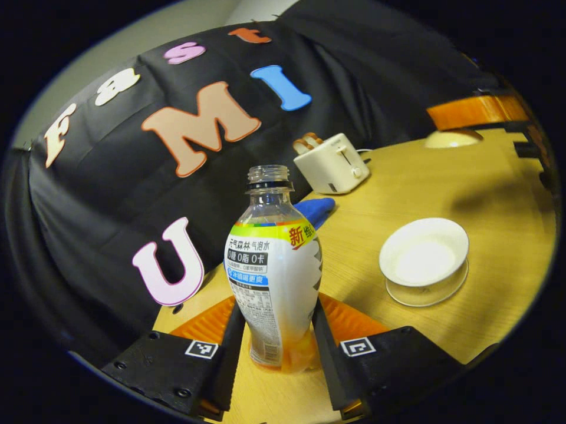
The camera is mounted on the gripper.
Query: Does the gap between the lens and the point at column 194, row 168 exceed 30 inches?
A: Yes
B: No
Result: B
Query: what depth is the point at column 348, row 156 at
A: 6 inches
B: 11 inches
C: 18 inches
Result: C
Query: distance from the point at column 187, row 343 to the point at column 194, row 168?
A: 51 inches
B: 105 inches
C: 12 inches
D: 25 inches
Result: D
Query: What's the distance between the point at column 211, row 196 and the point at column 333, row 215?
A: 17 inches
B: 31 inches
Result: A
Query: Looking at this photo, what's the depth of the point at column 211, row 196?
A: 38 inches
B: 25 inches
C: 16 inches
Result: B
